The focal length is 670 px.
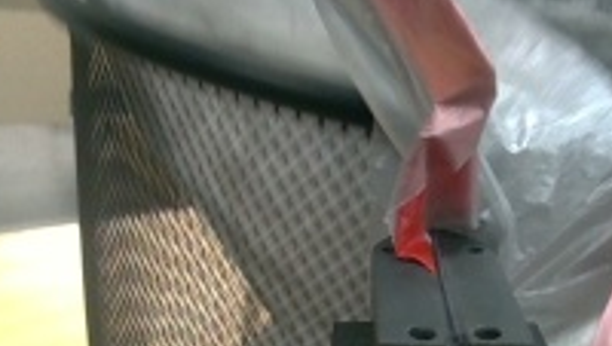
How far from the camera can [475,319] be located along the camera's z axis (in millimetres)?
81

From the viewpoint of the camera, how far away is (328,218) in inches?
5.40

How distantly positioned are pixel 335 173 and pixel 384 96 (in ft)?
0.073

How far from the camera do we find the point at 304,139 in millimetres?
130

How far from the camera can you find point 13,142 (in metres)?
2.335

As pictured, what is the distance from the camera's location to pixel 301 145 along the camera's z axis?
0.431ft

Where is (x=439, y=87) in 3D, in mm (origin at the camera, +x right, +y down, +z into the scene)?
(22, -14, 111)

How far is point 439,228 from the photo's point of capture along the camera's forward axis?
0.118 meters

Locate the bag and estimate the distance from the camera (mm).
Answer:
(429, 212), 117 mm

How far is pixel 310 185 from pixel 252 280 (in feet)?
0.107

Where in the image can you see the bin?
(200, 283)

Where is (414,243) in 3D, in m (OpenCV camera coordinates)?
(0.018, 0.012, 0.110)

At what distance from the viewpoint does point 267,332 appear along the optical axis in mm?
158

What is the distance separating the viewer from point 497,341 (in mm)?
75
